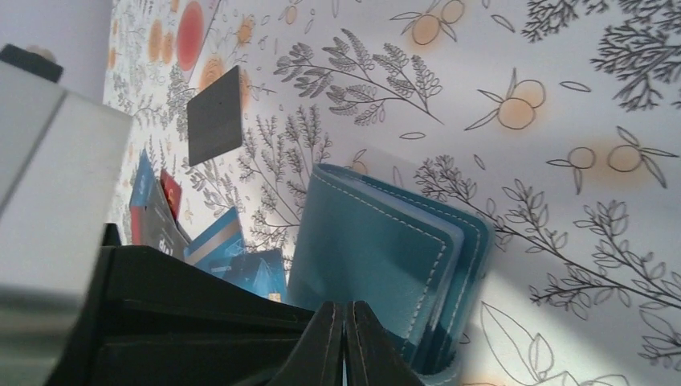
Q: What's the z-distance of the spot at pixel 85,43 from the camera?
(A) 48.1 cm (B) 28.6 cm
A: A
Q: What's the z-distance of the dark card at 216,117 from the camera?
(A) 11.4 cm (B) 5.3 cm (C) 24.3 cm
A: C
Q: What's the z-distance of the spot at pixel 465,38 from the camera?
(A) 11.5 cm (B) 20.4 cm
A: A
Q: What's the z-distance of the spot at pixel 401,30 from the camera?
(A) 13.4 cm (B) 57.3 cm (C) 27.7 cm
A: A
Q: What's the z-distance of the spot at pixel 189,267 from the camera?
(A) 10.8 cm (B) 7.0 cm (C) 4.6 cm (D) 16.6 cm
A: A
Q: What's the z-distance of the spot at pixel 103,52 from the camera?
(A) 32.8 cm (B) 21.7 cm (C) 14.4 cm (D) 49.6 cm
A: D
